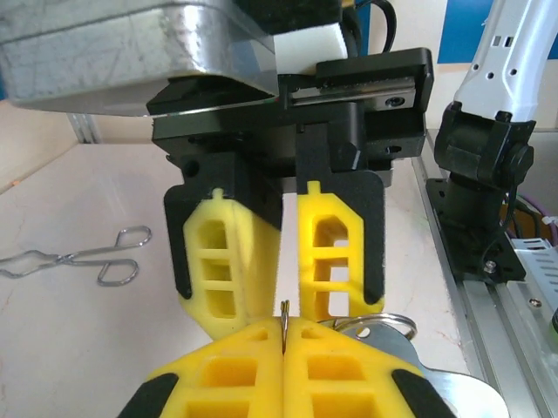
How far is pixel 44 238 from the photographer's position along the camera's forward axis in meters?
0.481

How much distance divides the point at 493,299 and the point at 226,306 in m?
0.325

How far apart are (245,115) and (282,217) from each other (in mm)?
65

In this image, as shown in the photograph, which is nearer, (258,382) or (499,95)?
(258,382)

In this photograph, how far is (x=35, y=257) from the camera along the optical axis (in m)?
0.444

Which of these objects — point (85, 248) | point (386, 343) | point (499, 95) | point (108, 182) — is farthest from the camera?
point (108, 182)

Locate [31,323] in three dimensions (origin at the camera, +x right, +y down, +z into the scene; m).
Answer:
(-0.261, 0.121, 0.357)

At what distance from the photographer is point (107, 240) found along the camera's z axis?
46.4 centimetres

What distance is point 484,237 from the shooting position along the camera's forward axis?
1.280 ft

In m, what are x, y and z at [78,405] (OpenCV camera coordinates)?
(-0.167, 0.164, 0.283)

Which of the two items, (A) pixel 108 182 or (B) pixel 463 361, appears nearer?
(B) pixel 463 361

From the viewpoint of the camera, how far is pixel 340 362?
7.2 cm

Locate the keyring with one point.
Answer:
[283, 315]

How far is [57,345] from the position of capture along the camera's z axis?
332 millimetres

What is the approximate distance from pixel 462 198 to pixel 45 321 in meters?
0.475

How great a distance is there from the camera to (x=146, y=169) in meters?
0.633

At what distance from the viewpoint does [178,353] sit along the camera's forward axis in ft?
1.036
